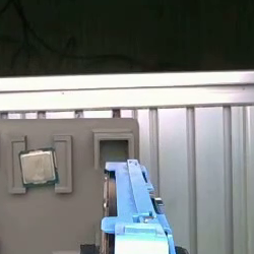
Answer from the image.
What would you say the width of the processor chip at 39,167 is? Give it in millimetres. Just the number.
36
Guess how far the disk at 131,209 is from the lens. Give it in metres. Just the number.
0.169
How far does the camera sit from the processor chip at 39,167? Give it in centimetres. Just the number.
41.1
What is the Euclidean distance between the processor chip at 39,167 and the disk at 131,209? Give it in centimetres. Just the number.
25.6
